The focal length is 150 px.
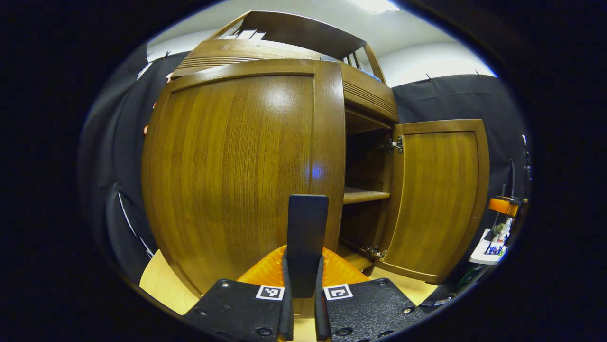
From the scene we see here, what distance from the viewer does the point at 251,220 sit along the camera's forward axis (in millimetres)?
179

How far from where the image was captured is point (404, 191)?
33.6 cm

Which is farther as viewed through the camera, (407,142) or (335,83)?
(407,142)

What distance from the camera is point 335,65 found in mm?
175

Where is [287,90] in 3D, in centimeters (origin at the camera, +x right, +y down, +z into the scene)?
(-2.0, -12.6, 17.5)

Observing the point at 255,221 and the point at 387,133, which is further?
the point at 387,133

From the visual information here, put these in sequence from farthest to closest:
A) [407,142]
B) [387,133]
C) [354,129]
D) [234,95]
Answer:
[354,129]
[387,133]
[407,142]
[234,95]

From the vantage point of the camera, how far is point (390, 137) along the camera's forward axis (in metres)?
0.369

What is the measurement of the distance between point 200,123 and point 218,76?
3.33 inches

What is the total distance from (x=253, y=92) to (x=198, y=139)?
0.102 m

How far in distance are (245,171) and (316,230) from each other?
120mm

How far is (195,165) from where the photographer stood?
164 mm

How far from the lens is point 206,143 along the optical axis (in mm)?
165

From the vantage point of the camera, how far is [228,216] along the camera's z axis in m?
0.177

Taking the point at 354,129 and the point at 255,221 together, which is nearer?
the point at 255,221

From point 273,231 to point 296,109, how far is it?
176mm

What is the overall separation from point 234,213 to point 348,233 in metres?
0.491

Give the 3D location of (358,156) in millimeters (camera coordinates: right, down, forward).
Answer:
(196, -67, 497)

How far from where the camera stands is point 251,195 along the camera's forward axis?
0.179m

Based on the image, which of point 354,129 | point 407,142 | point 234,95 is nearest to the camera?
point 234,95

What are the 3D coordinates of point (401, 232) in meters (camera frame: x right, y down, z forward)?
(0.278, 0.186, 0.327)

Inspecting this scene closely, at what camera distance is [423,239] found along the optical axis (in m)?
0.269

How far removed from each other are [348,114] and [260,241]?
331 mm
